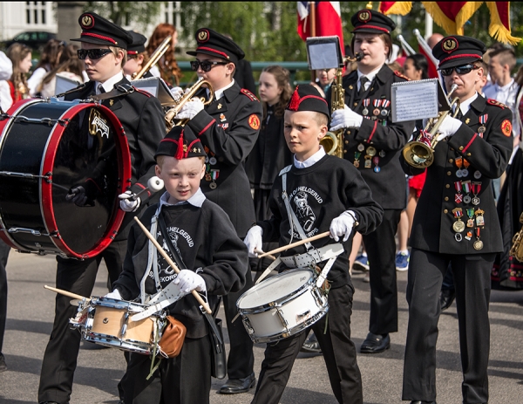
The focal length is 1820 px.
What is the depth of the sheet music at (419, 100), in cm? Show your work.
Endpoints: (391, 101), (448, 101)
Actual span ≈ 31.2 cm
Span in the image = 448 - 391 = 57 px
Depth = focal length * actual span / span in the image = 1820 * 31.2 / 57 = 996.2 cm
